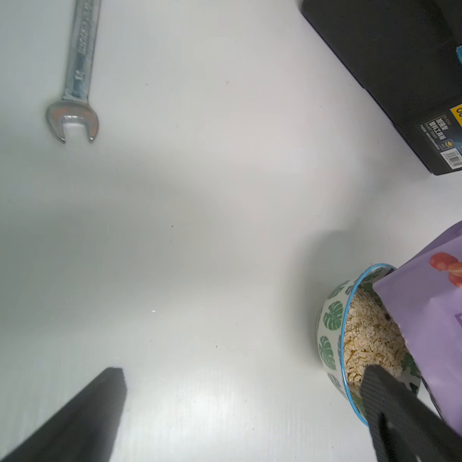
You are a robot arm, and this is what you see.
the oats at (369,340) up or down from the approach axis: down
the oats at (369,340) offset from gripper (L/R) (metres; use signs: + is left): -0.113
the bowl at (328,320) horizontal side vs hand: right
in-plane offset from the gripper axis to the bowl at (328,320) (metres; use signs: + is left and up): (-0.070, -0.067)
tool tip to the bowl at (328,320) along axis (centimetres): 9.3
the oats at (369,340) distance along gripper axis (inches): 4.0
